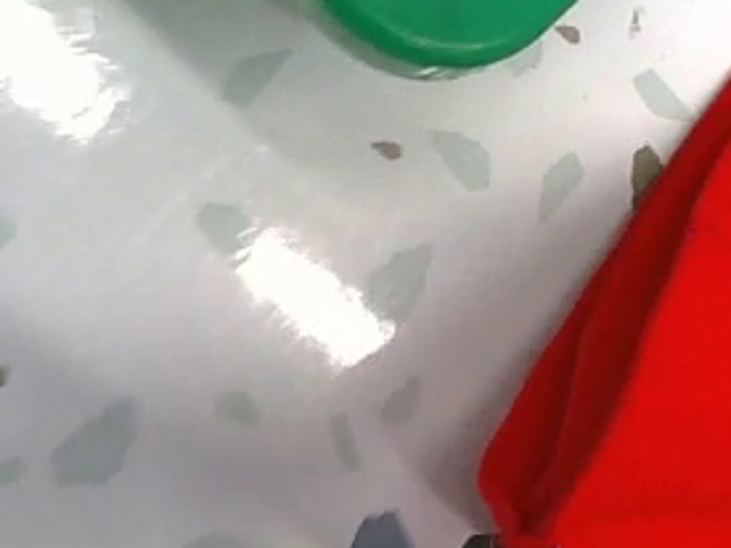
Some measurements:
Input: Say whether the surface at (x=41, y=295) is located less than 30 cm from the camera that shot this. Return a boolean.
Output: true
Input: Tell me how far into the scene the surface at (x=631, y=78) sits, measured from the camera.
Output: Estimated at 20.0 cm.
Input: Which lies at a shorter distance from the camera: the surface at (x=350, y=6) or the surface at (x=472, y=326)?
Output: I'd say the surface at (x=350, y=6).
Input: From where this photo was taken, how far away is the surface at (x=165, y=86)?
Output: Looks like 17.9 cm.
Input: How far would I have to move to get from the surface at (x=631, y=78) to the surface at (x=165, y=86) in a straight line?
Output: That's roughly 8.5 cm.
